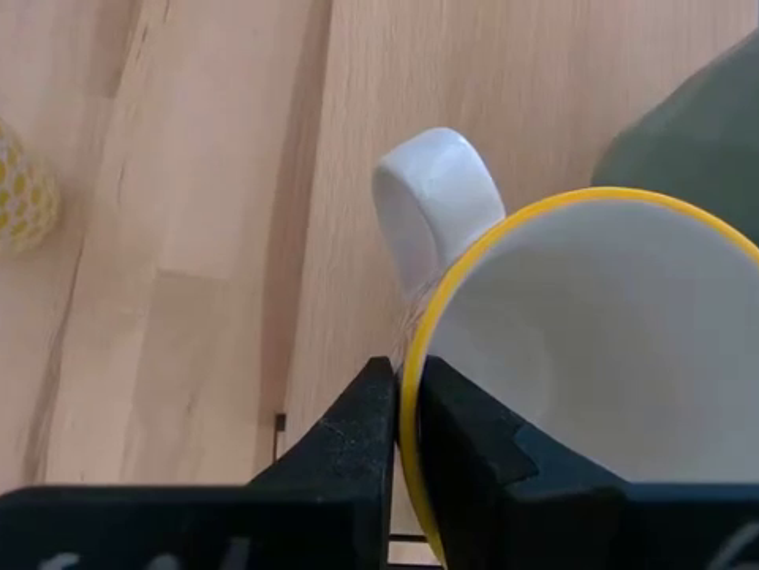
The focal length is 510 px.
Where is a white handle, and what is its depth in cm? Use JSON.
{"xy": [435, 189], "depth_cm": 11.4}
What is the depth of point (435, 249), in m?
0.115
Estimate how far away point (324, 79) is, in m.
0.203
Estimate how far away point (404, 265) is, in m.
0.130
